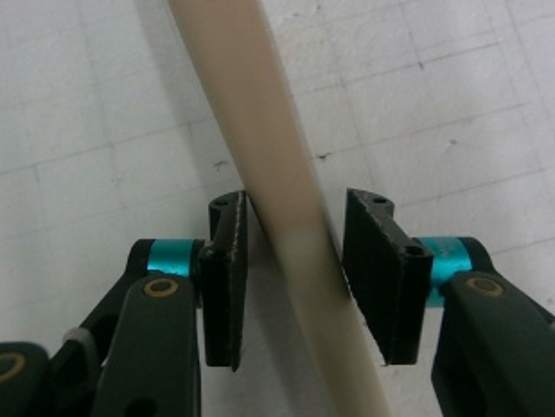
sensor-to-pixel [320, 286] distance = 89 mm
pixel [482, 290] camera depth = 63 mm
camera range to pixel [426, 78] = 117 mm
